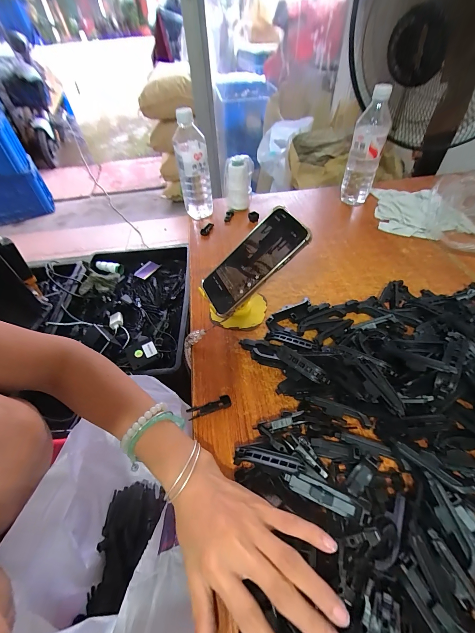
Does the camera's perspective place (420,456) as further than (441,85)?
No

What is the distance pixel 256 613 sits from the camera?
0.611 feet

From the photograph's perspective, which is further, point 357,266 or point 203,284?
point 357,266

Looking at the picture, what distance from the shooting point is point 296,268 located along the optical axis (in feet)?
1.717

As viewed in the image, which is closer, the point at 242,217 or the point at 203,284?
the point at 203,284

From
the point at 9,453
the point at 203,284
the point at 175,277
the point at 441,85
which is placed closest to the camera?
the point at 9,453

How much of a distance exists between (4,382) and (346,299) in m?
0.456

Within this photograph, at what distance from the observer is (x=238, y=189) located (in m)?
0.648

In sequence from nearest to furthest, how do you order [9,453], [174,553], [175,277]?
[9,453] < [174,553] < [175,277]

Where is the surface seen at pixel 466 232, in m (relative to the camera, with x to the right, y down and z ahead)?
(0.482, -0.177, 0.567)

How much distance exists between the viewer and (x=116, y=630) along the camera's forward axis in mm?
232

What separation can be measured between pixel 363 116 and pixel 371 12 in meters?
0.289

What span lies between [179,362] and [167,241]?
47.56 inches

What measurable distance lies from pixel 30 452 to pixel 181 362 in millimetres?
506

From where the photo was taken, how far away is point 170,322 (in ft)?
2.889

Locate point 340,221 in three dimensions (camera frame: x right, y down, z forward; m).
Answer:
(0.241, -0.221, 0.627)

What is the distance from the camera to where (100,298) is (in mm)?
963

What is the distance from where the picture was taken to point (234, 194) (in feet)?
2.174

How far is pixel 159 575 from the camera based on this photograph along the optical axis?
27.8 centimetres

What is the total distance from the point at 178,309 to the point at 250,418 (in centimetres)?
64.7

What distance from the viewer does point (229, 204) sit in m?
0.671

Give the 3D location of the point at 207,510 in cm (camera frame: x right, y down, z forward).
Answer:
(-2.5, 16.5, 22.9)

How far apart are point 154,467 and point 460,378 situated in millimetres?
334
